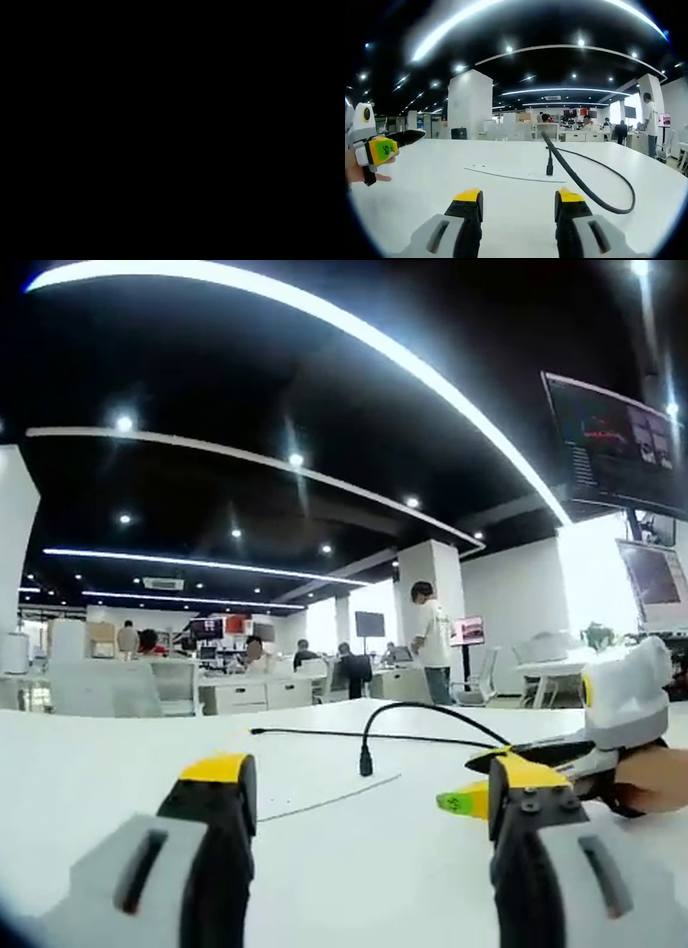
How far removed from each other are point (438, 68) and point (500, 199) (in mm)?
4081

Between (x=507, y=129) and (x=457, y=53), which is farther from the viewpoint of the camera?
(x=457, y=53)

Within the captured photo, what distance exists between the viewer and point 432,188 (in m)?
0.178

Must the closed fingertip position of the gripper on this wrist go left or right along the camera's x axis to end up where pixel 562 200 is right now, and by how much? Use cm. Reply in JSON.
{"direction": "right", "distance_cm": 2.9}

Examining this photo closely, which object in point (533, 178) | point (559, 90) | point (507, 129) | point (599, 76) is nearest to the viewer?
point (533, 178)

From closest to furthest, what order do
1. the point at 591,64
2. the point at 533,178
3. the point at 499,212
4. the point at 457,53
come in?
the point at 499,212 → the point at 533,178 → the point at 457,53 → the point at 591,64

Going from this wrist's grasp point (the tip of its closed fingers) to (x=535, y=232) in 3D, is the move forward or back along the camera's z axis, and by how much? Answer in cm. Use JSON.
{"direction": "back", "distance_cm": 2.6}

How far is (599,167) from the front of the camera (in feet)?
0.905

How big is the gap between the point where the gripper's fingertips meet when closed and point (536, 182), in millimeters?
126

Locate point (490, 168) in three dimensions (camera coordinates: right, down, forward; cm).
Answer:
(-8.4, 9.8, 33.0)

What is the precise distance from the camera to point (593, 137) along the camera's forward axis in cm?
183.5

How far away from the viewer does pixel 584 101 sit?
4920mm

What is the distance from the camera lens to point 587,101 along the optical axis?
16.054 feet

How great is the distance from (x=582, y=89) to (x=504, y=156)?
211.38 inches

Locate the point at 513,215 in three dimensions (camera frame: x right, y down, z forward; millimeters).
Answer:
(-7, 116, 139)

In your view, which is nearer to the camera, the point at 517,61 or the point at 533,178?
the point at 533,178

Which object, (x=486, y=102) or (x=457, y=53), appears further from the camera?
(x=486, y=102)

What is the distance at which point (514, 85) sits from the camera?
189.69 inches

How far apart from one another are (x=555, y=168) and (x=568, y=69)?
4100mm

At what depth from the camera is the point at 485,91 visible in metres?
3.147

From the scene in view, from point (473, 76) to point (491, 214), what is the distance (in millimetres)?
3183

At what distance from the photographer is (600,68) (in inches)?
101.28

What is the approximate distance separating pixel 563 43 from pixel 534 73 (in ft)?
6.197

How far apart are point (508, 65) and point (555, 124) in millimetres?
2608

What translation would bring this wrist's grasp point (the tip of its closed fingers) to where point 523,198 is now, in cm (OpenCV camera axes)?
(-0.2, 5.5, 5.3)

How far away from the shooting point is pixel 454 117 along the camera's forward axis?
280.6 cm

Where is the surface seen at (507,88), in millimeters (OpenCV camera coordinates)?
(-515, -2287, 4996)
